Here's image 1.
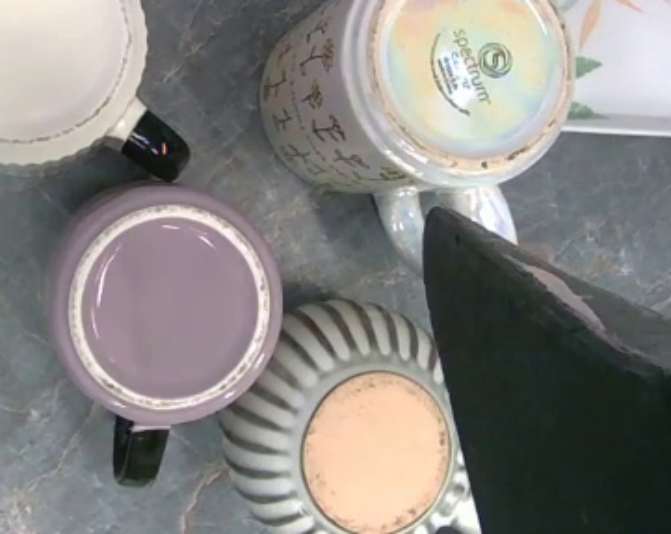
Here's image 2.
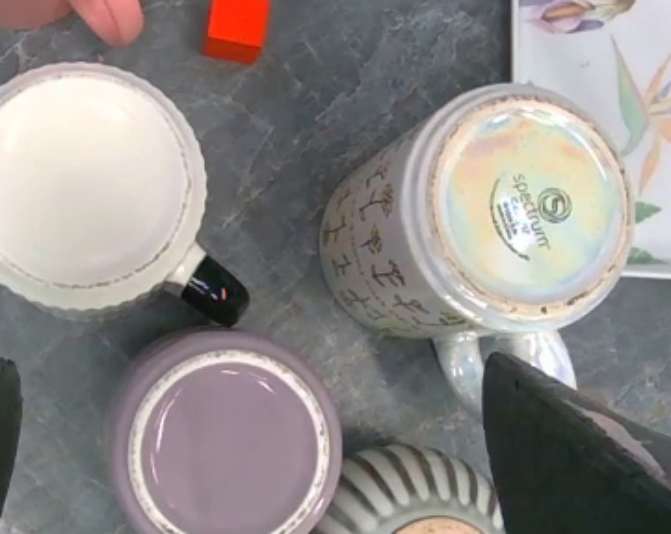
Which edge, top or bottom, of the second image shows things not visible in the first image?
top
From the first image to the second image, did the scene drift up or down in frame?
down
